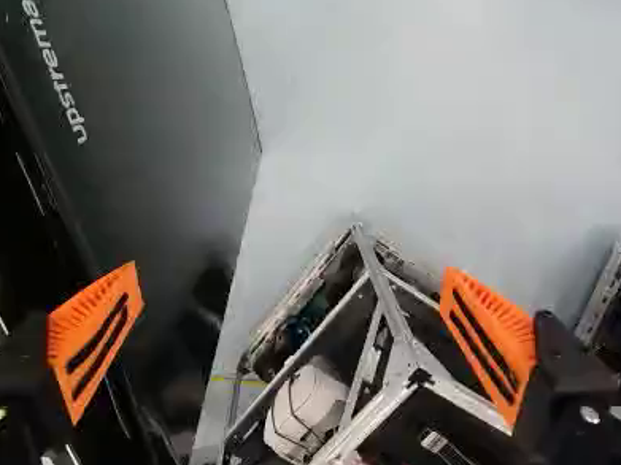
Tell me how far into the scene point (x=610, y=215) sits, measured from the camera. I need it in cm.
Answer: 106.0 cm
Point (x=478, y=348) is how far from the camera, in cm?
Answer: 15.6 cm
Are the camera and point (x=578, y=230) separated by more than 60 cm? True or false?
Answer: True
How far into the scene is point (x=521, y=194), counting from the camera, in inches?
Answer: 40.0 in
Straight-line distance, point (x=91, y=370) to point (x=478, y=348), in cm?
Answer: 14.5 cm
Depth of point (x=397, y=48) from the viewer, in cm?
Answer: 84.3 cm
